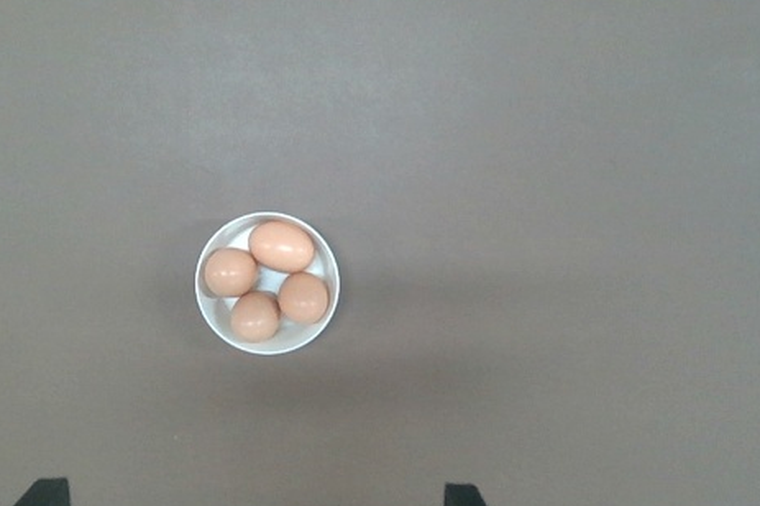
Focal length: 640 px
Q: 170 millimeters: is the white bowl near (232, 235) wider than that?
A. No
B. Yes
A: A
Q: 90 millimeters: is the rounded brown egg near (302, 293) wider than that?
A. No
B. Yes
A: A
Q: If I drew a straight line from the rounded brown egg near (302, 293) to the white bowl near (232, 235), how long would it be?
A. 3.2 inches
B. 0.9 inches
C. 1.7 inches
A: A
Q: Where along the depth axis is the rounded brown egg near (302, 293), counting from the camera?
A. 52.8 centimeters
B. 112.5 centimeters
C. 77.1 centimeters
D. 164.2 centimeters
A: A
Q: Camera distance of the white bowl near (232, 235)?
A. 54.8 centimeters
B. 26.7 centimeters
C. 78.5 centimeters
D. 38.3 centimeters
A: A
